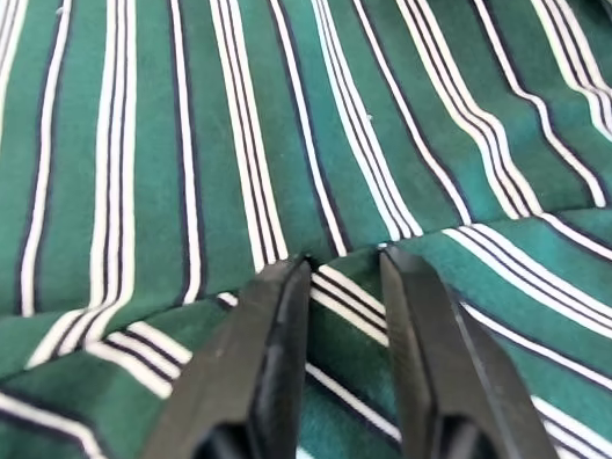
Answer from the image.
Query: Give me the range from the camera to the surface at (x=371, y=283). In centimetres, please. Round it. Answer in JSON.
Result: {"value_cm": 9}
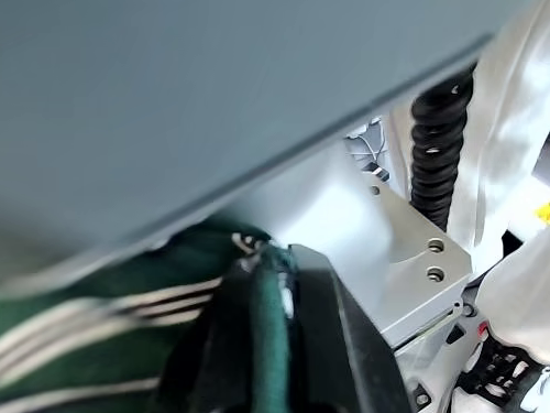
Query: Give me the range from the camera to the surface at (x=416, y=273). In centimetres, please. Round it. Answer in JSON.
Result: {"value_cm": 18}
